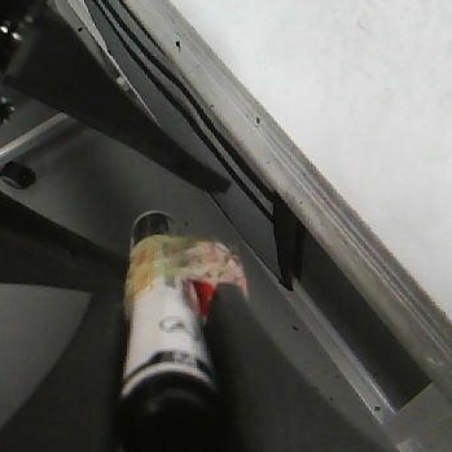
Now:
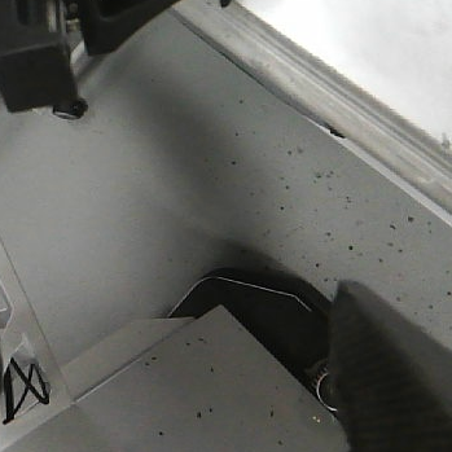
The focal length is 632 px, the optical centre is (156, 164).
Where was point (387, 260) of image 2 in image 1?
hidden
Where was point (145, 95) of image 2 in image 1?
[96, 187]
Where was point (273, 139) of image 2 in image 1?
hidden
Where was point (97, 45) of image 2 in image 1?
moved
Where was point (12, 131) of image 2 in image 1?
out of view
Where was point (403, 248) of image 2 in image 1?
hidden
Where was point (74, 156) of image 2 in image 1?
hidden
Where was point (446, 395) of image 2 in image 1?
on the gripper
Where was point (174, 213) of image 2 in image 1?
hidden
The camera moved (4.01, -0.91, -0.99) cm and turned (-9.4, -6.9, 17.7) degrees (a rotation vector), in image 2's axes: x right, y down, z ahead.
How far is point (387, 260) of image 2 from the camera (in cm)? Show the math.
Match in image 1: hidden, so can't triangulate
Depth by eye ≈ 107.3 cm
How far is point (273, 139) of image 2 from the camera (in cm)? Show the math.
Match in image 1: hidden, so can't triangulate
Depth by eye ≈ 119.6 cm
